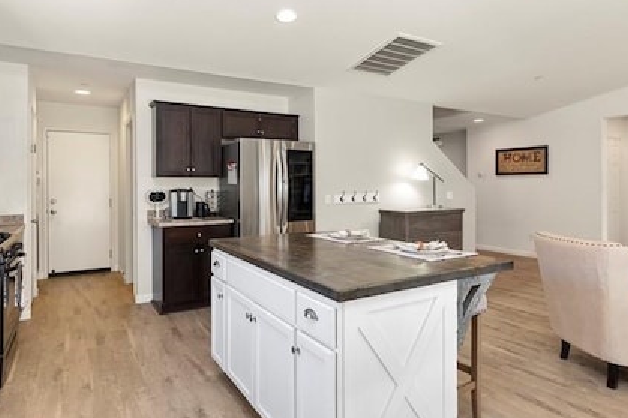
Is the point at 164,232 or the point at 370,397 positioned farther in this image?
the point at 164,232

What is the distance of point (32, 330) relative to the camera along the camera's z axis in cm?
394

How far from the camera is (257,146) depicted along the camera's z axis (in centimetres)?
455

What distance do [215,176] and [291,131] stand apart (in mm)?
1069

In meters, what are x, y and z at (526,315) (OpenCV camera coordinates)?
(2.03, 1.00, 4.10)

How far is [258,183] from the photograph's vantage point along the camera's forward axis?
4.56 m

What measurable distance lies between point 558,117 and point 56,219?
24.8 feet

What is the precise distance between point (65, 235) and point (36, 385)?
3620mm

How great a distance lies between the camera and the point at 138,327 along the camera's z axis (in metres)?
4.01

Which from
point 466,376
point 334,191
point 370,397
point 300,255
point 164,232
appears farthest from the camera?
point 334,191

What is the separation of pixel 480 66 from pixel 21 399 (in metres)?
4.86

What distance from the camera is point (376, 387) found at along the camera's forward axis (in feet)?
5.53

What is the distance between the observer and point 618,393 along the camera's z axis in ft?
8.61

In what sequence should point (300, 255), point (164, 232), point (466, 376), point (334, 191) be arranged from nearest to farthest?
1. point (300, 255)
2. point (466, 376)
3. point (164, 232)
4. point (334, 191)

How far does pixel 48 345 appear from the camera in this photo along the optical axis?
11.8ft

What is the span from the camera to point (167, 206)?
4857 mm

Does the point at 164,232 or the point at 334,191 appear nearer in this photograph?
the point at 164,232

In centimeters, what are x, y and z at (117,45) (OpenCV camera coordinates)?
(-161, -135, 354)

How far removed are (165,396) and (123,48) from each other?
8.88ft

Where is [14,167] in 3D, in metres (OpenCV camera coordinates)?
(-2.78, -0.40, 4.14)

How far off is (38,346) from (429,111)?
5029 millimetres

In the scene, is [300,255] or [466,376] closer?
[300,255]

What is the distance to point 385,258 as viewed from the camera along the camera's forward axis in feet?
7.09
